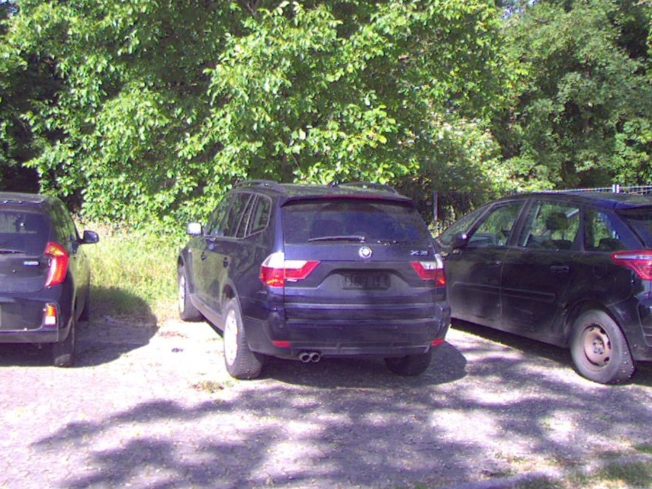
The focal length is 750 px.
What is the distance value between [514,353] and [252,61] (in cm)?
633

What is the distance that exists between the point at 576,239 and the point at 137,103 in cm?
896

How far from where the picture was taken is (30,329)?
5904 mm

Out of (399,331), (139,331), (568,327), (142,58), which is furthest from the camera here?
(142,58)

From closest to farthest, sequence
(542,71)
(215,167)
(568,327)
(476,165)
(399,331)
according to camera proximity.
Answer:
(399,331) → (568,327) → (215,167) → (476,165) → (542,71)

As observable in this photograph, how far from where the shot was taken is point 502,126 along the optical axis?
32998mm

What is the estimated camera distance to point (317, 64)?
1387 cm

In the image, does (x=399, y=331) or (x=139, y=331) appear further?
(x=139, y=331)

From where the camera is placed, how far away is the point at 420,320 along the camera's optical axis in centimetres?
620

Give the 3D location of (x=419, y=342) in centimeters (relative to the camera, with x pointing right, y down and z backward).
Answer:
(72, 76, -634)

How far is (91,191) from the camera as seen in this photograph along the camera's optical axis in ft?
55.2

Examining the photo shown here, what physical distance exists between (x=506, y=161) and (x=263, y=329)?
23664 mm

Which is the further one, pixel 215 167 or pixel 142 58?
pixel 142 58

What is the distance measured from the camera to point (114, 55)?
592 inches

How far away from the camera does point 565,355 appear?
8195mm

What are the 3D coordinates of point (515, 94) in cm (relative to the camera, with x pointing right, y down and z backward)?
(718, -563, -3081)

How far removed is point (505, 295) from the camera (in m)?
8.28

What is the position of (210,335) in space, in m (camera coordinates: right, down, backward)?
(-1.27, 0.95, -8.17)

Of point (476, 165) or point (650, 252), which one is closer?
point (650, 252)

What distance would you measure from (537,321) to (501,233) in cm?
96

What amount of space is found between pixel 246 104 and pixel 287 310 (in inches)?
283

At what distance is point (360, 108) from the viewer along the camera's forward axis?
13.8m

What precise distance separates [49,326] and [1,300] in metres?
0.46
